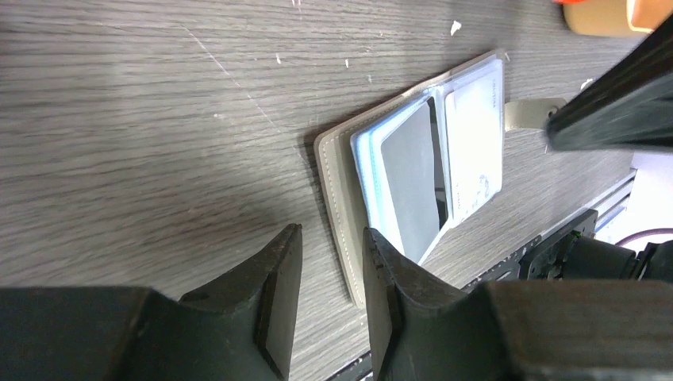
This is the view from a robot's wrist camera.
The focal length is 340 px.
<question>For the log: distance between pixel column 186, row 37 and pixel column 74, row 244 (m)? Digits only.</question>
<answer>0.074</answer>
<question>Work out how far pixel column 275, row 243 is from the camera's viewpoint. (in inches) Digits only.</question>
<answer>4.6</answer>
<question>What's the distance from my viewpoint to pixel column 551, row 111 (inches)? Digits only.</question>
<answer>8.8</answer>
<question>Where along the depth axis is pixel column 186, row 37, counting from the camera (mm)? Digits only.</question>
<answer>111</answer>
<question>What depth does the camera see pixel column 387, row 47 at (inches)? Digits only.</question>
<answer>6.5</answer>
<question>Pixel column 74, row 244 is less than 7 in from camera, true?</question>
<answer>Yep</answer>
